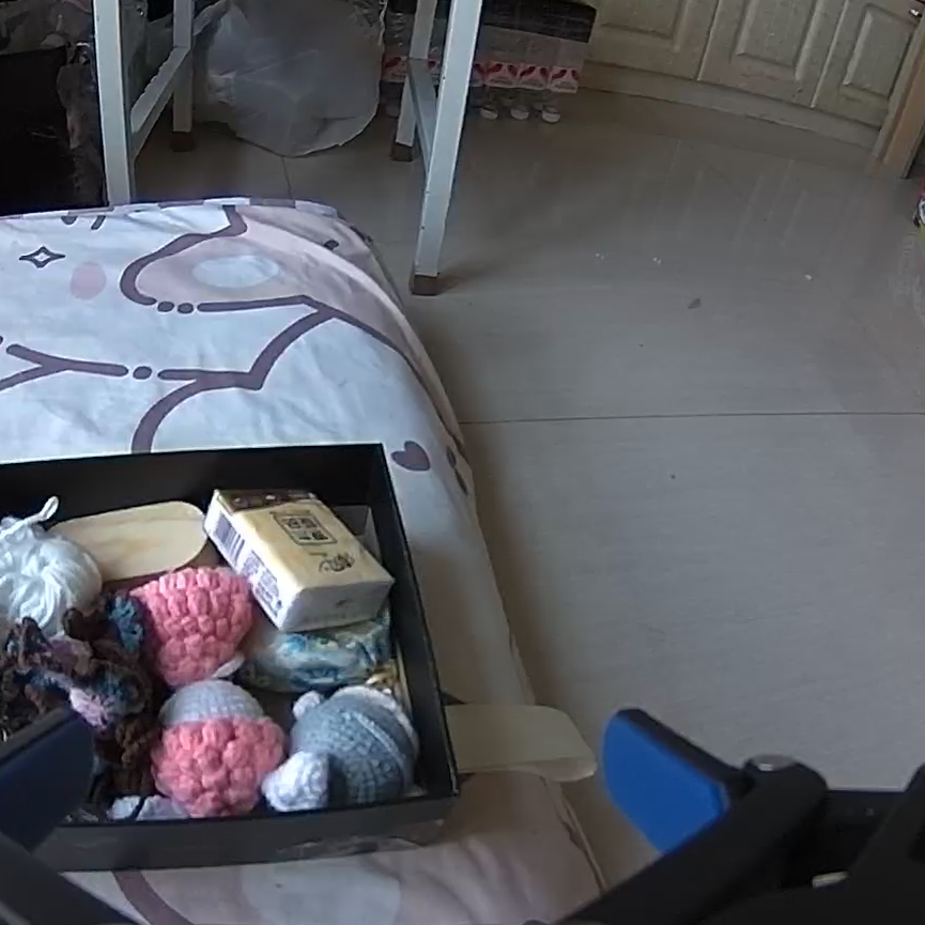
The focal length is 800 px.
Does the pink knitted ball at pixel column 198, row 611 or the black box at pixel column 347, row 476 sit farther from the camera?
the black box

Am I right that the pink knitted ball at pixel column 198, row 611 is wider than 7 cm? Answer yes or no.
no

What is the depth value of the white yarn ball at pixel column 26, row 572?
32.3 cm

